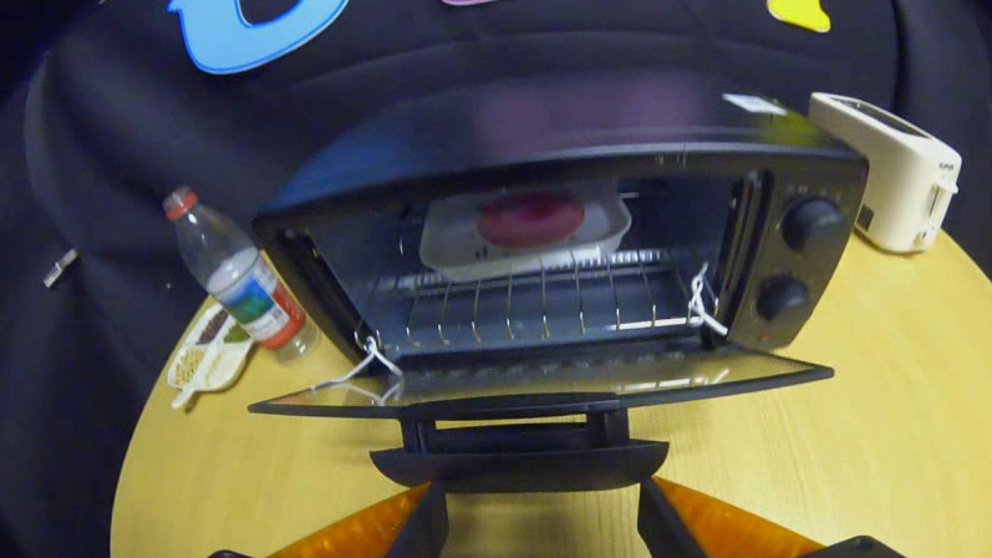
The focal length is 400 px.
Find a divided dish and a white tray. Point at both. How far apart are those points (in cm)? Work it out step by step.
Divided dish: pixel (208, 358), depth ≈ 29.4 cm
White tray: pixel (606, 229), depth ≈ 32.1 cm
Offset in the image plane ≈ 41.0 cm
Depth offset = 32.1 − 29.4 = 2.7 cm
Total distance = √(offset in the image plane² + depth offset²) = √(41.0² + 2.7²) = 41.1 cm
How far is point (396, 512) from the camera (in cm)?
11.5
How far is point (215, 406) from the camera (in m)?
0.26
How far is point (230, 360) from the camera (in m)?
0.29
